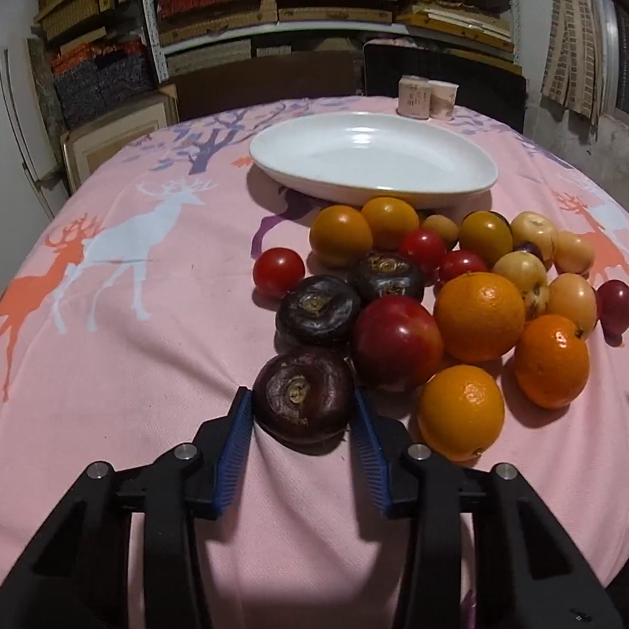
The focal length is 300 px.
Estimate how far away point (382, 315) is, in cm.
11.1
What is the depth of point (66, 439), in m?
0.116
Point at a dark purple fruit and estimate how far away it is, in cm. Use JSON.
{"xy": [304, 391], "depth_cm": 11.3}
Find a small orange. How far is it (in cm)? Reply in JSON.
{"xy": [391, 219], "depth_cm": 17.6}
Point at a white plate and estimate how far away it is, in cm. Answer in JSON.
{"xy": [342, 157], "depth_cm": 29.4}
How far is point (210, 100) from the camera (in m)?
1.044
